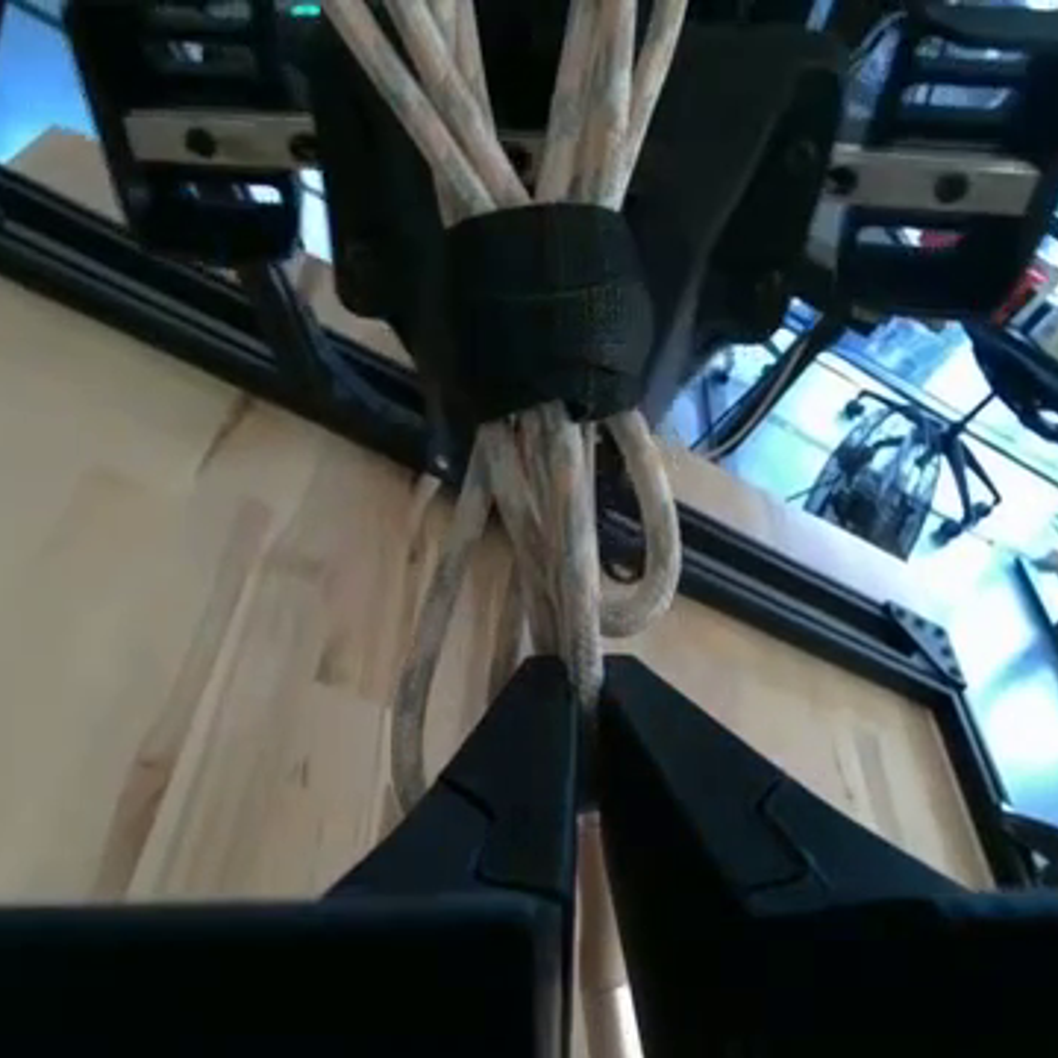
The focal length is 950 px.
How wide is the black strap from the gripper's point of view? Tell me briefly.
Just about 0.022 metres.

